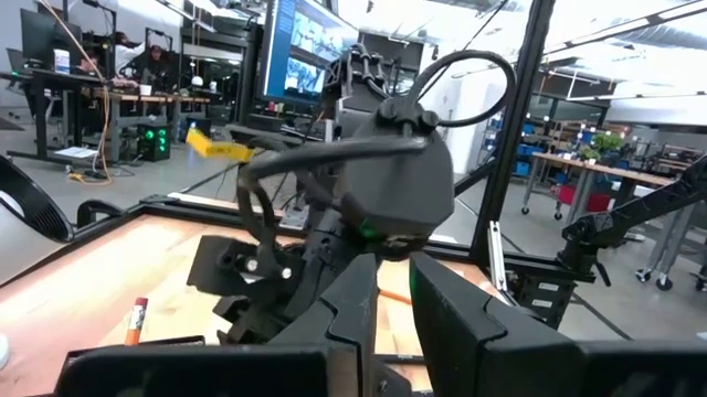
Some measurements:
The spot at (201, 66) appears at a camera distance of 509.3 centimeters.
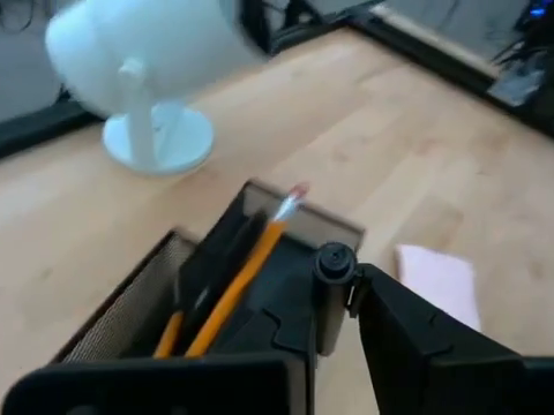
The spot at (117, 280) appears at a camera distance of 28.5 centimeters.
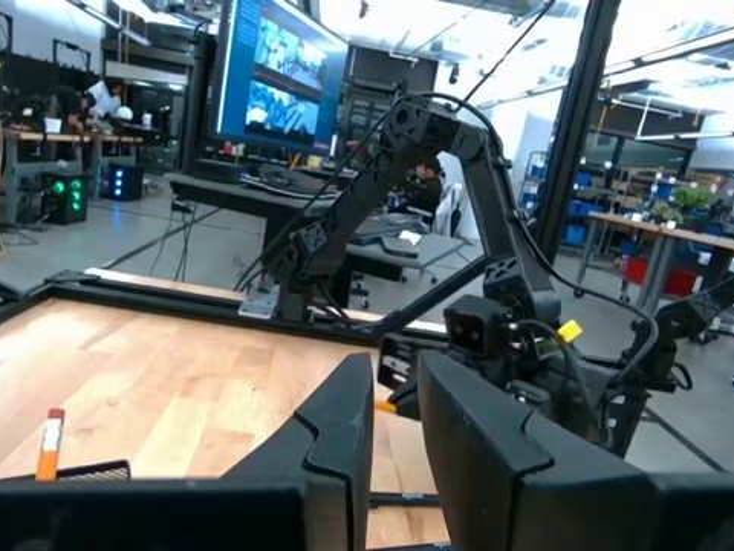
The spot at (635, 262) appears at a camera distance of 472.4 centimeters.
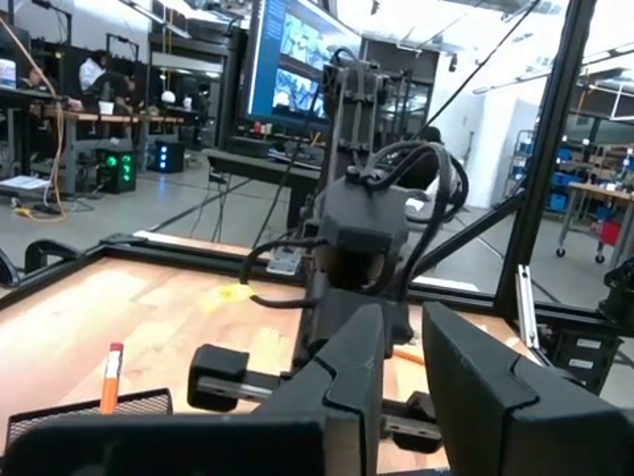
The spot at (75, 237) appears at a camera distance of 328.8 centimeters.
